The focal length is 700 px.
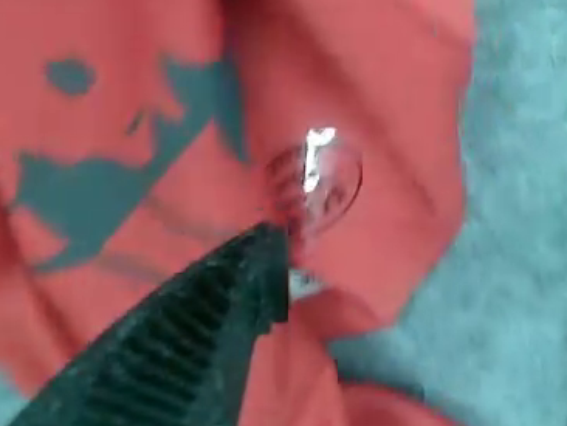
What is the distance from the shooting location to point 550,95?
172 mm

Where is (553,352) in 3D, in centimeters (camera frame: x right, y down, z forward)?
(7.9, 4.1, 20.6)

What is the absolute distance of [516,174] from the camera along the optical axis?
18.2 centimetres

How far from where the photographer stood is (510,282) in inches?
7.77

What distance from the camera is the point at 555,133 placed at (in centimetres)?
17.7

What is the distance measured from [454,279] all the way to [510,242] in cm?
1.9

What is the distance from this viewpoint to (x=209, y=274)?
0.117 metres

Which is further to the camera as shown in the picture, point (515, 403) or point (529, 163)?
point (515, 403)

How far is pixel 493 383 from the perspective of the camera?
0.698 feet

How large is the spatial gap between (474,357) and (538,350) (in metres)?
0.018

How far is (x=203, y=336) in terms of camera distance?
10.4 centimetres

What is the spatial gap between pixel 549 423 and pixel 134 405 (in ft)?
0.544

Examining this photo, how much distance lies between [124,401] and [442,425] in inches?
5.85

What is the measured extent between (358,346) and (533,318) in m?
0.051

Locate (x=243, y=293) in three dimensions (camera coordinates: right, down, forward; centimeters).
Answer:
(-0.6, 1.3, 11.4)

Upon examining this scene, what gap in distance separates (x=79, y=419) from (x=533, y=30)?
0.134 meters

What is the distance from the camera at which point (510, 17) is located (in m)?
0.165

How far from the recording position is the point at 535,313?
0.660 ft

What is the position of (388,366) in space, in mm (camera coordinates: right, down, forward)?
(31, 46, 214)
